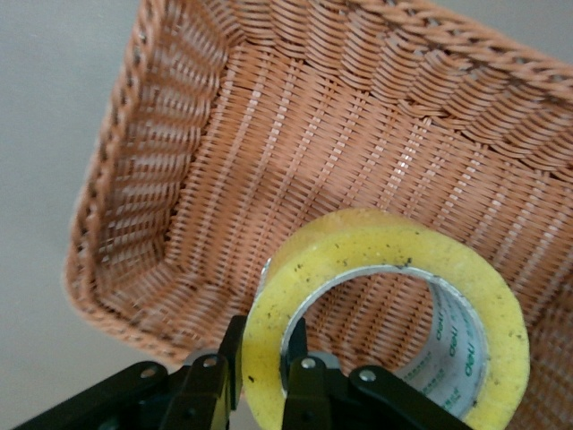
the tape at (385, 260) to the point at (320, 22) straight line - 14.7 cm
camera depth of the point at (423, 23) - 17.4 cm
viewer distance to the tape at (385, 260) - 12.5 cm
